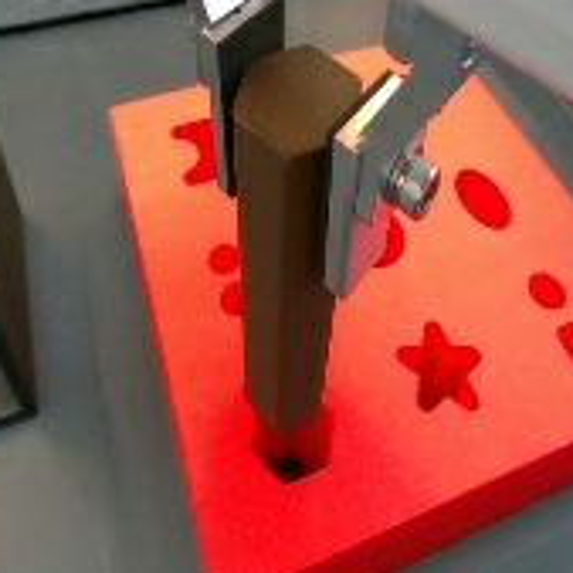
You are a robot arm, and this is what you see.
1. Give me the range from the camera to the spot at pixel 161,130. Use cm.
Approx. 30.5 centimetres.
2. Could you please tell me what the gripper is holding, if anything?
A brown hexagonal peg
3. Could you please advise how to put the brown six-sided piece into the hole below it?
Align its sides, then lower gently
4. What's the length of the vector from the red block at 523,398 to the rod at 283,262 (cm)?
Approx. 14.1 centimetres.
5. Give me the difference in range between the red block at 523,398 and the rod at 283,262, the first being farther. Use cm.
Approx. 8.9 centimetres.
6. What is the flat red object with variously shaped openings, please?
A shape-sorting board
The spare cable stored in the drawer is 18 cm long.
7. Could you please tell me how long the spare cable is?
18 cm
